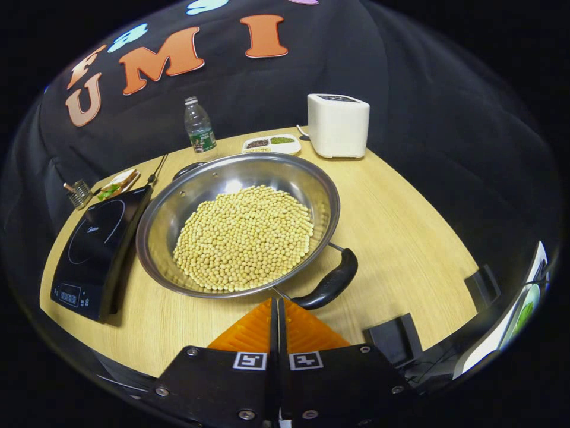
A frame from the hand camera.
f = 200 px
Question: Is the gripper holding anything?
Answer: No, the gripper doesn't appear to be holding anything.

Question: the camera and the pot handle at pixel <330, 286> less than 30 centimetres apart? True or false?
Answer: True

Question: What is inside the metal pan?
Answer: Many small, round, pale-yellow beans are in the pan.

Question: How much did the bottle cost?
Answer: Can't tell from the photo.

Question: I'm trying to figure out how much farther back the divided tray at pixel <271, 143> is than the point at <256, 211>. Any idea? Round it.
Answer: About 26 centimetres

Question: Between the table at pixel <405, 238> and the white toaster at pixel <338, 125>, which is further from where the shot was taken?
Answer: The white toaster

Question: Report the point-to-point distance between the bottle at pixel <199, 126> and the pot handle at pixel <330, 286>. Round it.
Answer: About 45 centimetres

